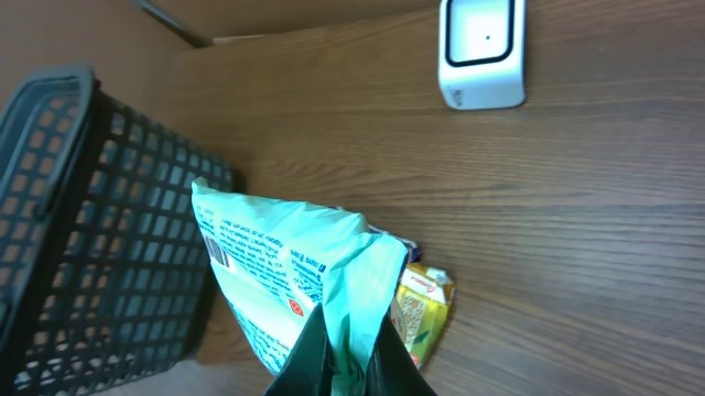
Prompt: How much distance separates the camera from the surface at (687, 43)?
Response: 34.9 centimetres

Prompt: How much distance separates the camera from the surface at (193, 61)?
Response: 85.6 centimetres

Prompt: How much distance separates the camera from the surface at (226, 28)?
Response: 80.3 centimetres

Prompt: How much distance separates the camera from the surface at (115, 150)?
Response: 41.5 centimetres

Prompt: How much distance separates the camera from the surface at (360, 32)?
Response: 58.4 centimetres

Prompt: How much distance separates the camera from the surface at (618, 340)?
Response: 31.7 centimetres

